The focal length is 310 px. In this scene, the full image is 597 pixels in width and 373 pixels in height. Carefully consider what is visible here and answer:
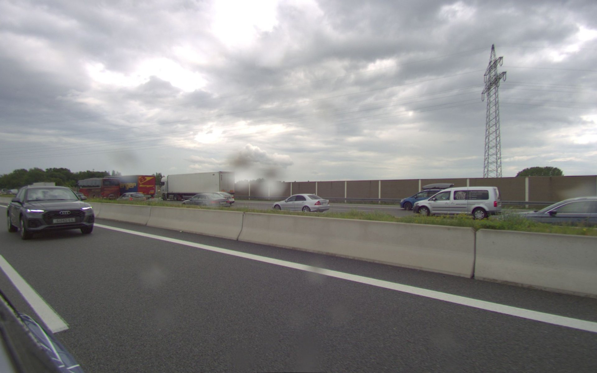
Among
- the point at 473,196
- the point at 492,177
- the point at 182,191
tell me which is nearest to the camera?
the point at 473,196

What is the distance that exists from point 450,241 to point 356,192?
3644cm

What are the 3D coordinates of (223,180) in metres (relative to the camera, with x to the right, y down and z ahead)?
(-9.09, -0.67, 40.06)

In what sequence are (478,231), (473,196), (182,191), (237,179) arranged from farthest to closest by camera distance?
(182,191)
(237,179)
(473,196)
(478,231)

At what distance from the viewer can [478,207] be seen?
56.4 feet

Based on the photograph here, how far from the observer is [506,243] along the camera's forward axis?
483 centimetres

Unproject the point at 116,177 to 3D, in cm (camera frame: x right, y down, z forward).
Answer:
(-2899, -132, 5064)

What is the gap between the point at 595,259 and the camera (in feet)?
13.6

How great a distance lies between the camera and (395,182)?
1489 inches

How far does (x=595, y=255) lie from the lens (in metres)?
4.16

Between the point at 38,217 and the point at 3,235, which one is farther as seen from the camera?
the point at 38,217

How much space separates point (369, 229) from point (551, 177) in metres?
31.0

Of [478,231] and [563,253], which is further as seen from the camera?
[478,231]

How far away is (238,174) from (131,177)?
17.6 meters

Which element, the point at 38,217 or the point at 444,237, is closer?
the point at 444,237

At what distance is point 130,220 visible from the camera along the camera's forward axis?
13.9 meters

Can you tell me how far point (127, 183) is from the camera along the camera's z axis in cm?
4764

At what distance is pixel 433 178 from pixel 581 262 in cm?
3280

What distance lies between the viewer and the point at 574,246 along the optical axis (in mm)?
4341

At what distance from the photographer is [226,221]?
950 centimetres

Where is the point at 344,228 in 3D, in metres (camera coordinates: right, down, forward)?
(1.09, 0.91, 6.72)

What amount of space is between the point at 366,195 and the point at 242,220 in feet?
109

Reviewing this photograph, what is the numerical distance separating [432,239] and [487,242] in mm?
837
